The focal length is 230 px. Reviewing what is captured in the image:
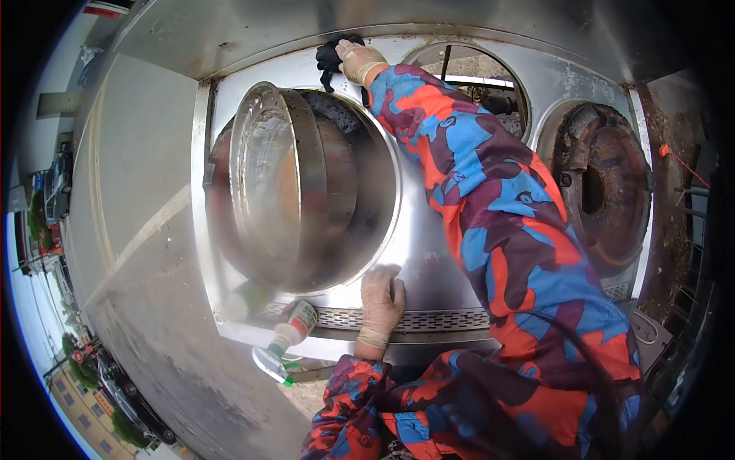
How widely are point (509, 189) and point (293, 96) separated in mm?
247

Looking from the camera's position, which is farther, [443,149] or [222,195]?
[222,195]

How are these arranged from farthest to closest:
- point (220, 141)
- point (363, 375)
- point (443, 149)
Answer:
point (220, 141)
point (363, 375)
point (443, 149)

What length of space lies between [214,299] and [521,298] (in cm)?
65.6

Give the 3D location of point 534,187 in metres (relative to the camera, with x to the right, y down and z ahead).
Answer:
(0.124, -0.031, 0.139)

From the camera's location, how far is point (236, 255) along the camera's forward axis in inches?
18.44

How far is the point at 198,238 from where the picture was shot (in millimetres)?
485

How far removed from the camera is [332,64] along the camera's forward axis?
0.386 meters

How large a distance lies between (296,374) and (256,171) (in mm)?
1473

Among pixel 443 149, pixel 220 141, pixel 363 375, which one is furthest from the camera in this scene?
pixel 220 141

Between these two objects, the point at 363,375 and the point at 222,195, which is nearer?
the point at 363,375

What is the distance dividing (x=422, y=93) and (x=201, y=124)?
1.810 feet

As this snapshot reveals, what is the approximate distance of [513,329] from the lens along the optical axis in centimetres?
12.5

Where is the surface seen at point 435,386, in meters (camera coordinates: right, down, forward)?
(0.073, 0.169, 0.200)

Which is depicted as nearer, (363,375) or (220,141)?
(363,375)

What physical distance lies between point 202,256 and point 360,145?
48.5cm

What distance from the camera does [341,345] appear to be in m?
0.475

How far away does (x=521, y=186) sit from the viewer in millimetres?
148

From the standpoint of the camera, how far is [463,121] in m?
0.193

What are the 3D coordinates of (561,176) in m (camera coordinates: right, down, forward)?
(0.364, -0.098, 0.318)

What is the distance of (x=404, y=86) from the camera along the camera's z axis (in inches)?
10.09

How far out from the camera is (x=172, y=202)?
5.170 feet

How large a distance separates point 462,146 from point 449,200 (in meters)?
0.058
